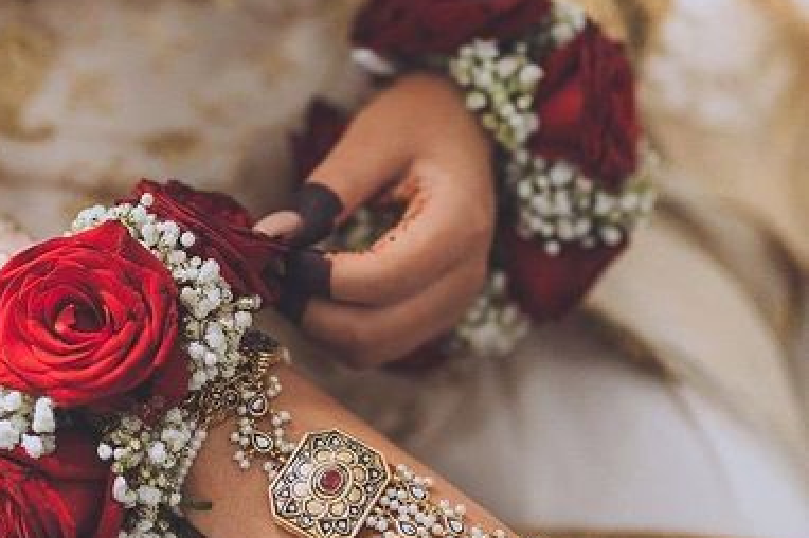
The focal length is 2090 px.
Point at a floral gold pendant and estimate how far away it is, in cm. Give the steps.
Position in the image: (329, 488)
Edge pixels: (286, 528), (369, 447)
Size in pixels = √((369 − 286)² + (528 − 447)²) = 116 px
True size ≈ 3.5 cm
Distance = focal length × true size ÷ size in pixels = 2090 × 3.5 ÷ 116 = 63.1 cm
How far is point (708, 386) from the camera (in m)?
0.792
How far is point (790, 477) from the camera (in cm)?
76.5
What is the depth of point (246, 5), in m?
0.835
